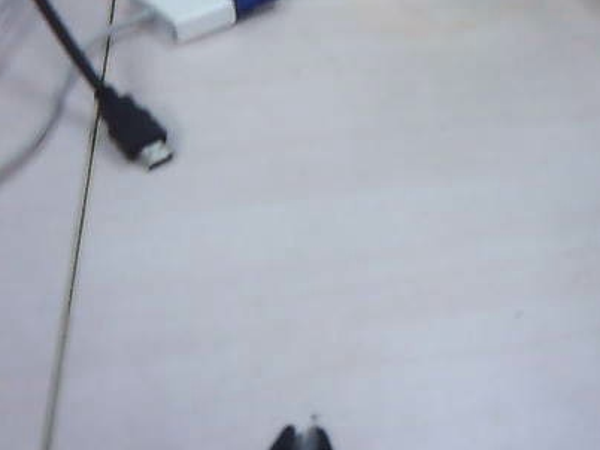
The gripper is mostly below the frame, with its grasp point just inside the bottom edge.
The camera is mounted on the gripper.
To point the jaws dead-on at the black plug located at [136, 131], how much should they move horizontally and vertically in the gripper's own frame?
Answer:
It's 10.0cm left and 5.4cm down.
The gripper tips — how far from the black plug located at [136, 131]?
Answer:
The gap is 24.5cm.
